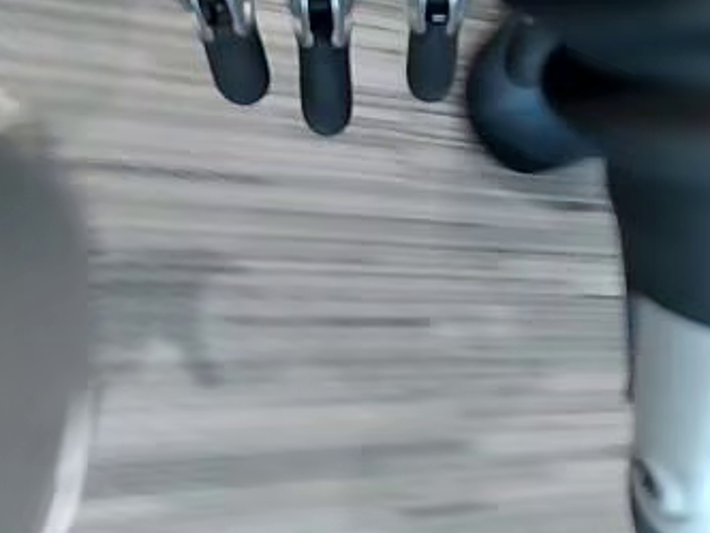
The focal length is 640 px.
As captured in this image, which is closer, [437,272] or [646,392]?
[646,392]

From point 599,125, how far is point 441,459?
0.61 meters

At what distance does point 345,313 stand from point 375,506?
18.0 cm

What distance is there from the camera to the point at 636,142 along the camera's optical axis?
2.57 inches

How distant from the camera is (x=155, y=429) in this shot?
54.6cm

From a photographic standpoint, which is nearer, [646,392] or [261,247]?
[646,392]

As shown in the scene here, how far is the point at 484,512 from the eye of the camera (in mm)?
652

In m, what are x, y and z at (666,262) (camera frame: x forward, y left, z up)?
(0.083, -0.041, 0.001)

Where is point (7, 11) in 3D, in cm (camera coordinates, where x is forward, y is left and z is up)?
(53.2, 28.5, 20.9)

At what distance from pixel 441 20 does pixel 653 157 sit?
9.4 cm

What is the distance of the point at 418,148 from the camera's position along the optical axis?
2.176ft

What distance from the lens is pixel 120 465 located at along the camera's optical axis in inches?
21.02

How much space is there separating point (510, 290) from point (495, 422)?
139mm

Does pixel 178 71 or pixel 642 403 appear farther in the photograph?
pixel 178 71

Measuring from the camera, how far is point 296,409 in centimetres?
59.2

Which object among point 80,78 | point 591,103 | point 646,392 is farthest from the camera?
point 80,78

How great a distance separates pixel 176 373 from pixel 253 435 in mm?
87

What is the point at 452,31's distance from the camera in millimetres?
150

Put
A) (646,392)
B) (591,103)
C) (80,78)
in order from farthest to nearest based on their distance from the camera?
1. (80,78)
2. (646,392)
3. (591,103)

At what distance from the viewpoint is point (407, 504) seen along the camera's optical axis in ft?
2.04

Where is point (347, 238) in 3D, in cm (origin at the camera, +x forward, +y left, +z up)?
(62.5, 0.7, 2.8)

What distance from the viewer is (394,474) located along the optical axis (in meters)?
0.62

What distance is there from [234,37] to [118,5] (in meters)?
0.49
